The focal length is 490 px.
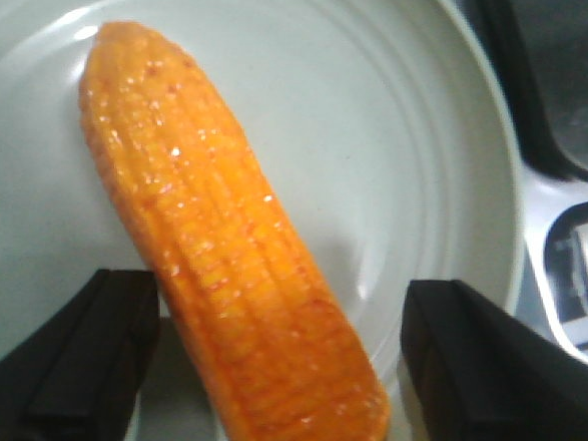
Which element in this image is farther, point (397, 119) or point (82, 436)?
point (397, 119)

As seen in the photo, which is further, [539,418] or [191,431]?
[191,431]

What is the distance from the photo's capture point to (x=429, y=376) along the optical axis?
3.66 inches

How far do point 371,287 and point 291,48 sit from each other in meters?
0.08

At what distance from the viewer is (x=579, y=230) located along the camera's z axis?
157 millimetres

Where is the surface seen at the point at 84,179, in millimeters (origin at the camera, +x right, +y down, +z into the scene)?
(-62, -12, 144)

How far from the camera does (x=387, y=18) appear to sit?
0.16 meters

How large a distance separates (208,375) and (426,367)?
0.160 ft

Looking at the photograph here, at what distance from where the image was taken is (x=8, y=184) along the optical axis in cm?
13.9

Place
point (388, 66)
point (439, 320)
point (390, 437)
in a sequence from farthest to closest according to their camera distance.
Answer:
point (388, 66) > point (390, 437) > point (439, 320)

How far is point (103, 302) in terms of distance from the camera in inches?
3.80

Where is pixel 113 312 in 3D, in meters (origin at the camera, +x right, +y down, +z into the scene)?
(-0.034, 0.017, 0.094)

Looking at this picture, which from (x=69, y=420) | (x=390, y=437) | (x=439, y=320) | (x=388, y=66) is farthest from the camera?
(x=388, y=66)

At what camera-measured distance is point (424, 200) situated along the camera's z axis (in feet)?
0.53

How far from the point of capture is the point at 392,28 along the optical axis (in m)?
0.16

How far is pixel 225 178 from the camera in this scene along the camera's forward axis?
11.7cm

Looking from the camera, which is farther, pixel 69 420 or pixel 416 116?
pixel 416 116

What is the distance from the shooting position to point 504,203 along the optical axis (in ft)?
0.49

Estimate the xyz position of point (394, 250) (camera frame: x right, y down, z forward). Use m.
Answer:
(0.033, 0.010, 0.161)

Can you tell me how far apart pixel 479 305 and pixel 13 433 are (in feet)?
0.26

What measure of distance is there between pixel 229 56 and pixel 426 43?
0.06 meters

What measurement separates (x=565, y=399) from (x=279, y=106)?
11.9 cm

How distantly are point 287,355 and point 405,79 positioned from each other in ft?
0.33
